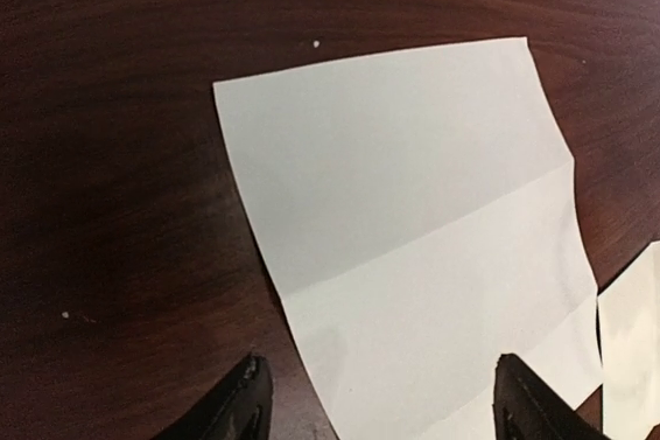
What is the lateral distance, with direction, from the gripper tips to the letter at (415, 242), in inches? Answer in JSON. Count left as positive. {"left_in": -0.6}
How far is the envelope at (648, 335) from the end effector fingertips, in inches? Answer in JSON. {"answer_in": 12.7}
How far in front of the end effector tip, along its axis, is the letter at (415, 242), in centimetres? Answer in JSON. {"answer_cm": 7.9}
